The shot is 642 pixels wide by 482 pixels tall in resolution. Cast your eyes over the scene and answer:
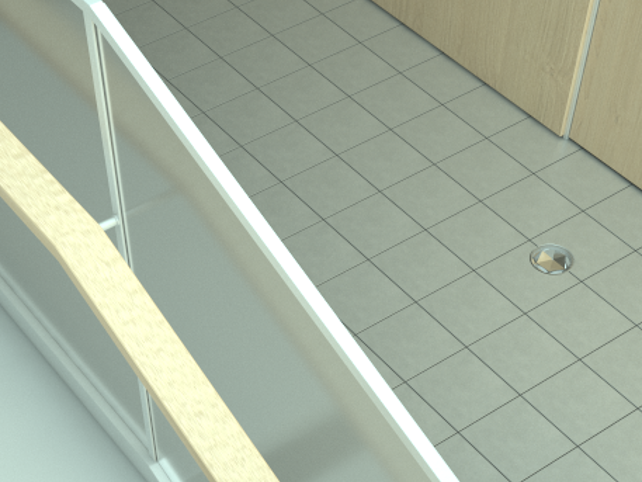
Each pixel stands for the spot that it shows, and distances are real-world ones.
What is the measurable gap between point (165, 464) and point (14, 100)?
0.74m

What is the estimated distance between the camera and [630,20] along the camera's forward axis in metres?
5.41

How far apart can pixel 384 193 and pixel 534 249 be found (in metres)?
0.74

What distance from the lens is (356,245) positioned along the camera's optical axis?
5400 millimetres

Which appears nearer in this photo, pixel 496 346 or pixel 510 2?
pixel 496 346

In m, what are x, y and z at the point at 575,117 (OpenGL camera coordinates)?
(1.17, 0.54, -5.88)

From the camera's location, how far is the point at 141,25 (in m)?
6.64

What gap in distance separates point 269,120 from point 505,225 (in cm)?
130

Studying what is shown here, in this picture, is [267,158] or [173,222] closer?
[173,222]

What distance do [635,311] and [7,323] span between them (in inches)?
122

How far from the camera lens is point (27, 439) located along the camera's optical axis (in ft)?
8.33

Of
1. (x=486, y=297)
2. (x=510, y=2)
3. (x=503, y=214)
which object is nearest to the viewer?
(x=486, y=297)

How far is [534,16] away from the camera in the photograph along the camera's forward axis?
5.83 metres

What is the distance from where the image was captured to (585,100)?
579cm

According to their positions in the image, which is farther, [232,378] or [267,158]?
[267,158]

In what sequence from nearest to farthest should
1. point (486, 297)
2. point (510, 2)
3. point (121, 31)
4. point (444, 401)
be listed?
point (121, 31) → point (444, 401) → point (486, 297) → point (510, 2)

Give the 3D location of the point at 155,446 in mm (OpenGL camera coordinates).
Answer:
(-335, -408, -2380)

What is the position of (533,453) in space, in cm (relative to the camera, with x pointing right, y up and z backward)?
(81, -80, -454)

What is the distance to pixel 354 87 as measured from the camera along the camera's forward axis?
6.26 metres

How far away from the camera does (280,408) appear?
178 centimetres

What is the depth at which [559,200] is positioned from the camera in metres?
5.65

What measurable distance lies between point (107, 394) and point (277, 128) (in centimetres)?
361

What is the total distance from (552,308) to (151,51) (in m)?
2.59
